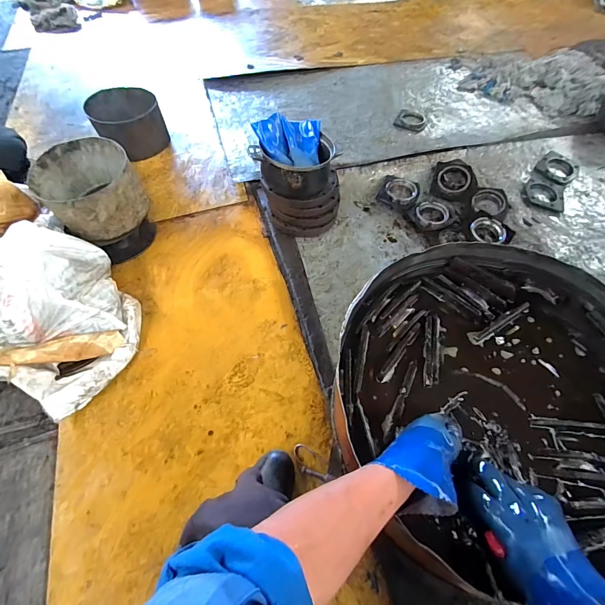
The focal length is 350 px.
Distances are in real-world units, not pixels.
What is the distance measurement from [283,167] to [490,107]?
4.840 feet

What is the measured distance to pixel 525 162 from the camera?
1.53 m

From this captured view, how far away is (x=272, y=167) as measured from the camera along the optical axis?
1.05m

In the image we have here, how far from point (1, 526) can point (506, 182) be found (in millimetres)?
1989

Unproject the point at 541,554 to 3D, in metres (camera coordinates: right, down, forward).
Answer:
(0.269, 0.282, 0.392)

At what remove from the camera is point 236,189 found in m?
1.44

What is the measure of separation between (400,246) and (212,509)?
105.3cm

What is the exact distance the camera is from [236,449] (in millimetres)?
908

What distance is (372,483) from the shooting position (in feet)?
1.32

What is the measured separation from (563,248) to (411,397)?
111.1cm

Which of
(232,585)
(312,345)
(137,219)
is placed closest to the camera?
(232,585)

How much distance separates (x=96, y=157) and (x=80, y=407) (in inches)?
31.64

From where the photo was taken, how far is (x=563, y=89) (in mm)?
1767

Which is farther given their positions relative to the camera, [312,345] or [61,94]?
[61,94]

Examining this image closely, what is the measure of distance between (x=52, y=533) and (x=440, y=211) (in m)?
1.46

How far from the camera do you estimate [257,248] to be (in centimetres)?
126.8

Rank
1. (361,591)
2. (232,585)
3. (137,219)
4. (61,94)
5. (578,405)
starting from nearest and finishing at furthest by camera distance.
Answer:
(232,585)
(578,405)
(361,591)
(137,219)
(61,94)

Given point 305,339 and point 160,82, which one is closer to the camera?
point 305,339

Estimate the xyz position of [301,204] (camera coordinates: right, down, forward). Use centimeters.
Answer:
(0.0, -32.5, 114.5)

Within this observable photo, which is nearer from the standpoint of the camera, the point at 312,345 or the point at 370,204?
the point at 312,345

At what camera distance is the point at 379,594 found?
73.5 centimetres

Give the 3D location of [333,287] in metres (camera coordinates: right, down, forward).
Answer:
(0.105, -0.050, 1.135)

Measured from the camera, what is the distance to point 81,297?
1032 mm
